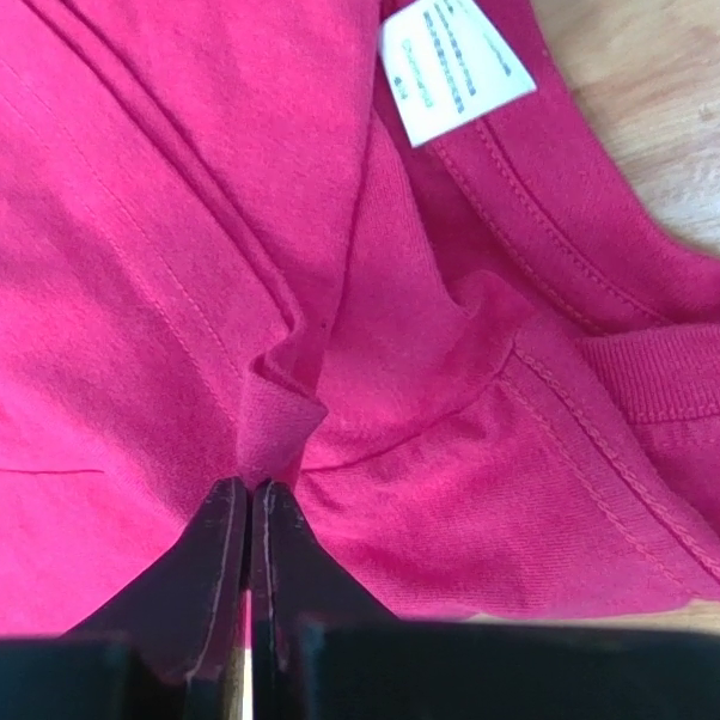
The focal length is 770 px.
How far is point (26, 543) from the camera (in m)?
0.269
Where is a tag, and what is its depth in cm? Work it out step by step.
Location: (456, 72)
Edge pixels: (390, 82), (497, 30)
Size in pixels = √((497 - 390)² + (82 - 30)²) = 119 px
Real size ≈ 2.3 cm
Depth = focal length × real size / size in pixels = 770 × 2.3 / 119 = 14.9 cm
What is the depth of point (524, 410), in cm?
16.8
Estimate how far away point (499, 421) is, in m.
0.172
